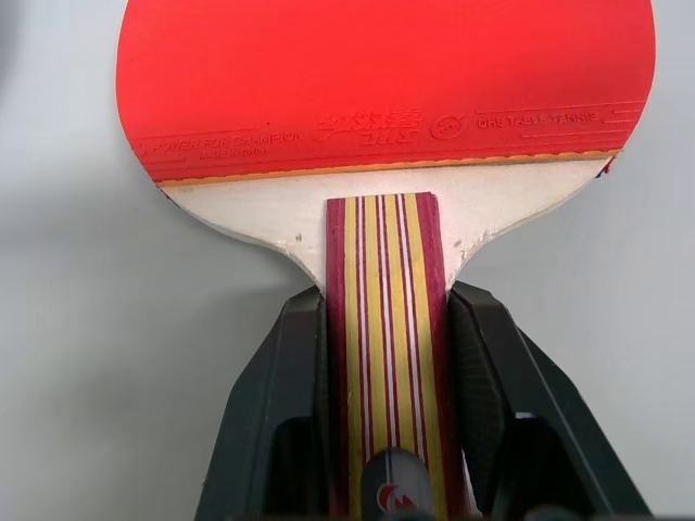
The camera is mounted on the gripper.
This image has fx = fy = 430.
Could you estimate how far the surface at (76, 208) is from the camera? around 0.122m
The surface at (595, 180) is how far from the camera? around 0.116m
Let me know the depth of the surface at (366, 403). around 0.075m
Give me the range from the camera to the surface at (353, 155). around 0.102m
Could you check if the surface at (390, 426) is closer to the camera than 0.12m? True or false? true
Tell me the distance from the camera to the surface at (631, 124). around 0.101m
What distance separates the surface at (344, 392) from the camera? around 0.076m
